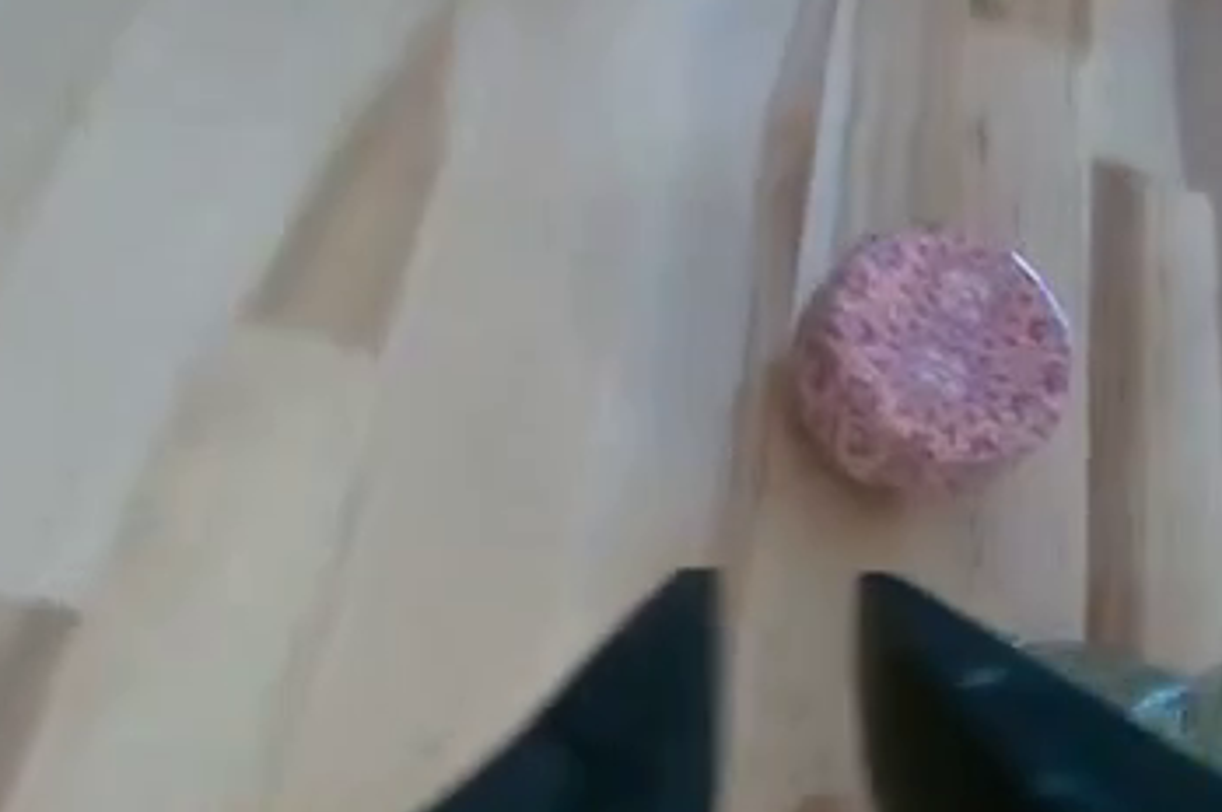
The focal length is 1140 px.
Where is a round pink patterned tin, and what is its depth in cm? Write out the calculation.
Position in the image: (936, 334)
Edge pixels: (796, 360), (1069, 360)
Size in pixels = 1069 - 796 = 273 px
Real size ~ 6.5 cm
Depth = focal length * real size / size in pixels = 1140 * 6.5 / 273 = 27.1 cm
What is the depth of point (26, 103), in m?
0.25
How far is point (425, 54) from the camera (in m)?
0.28
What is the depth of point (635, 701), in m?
0.07
